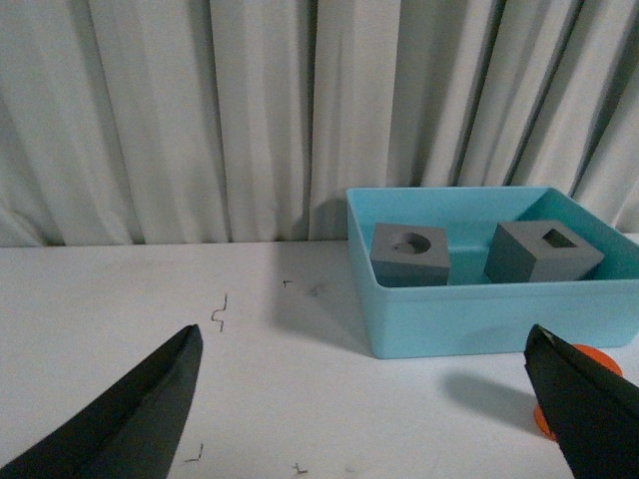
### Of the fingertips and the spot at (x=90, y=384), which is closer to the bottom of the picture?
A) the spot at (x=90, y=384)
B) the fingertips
A) the spot at (x=90, y=384)

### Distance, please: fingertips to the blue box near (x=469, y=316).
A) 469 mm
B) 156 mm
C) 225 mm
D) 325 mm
D) 325 mm

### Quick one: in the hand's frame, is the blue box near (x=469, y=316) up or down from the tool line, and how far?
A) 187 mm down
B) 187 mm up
A) 187 mm down

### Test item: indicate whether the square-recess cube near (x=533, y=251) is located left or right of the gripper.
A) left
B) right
B) right

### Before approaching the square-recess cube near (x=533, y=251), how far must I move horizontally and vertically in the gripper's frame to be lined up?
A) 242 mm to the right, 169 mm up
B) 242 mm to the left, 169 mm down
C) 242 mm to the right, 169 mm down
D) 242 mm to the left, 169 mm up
C) 242 mm to the right, 169 mm down

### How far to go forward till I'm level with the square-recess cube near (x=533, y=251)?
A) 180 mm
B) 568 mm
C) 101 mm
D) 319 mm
D) 319 mm

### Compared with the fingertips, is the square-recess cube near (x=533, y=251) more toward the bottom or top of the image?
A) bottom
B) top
B) top

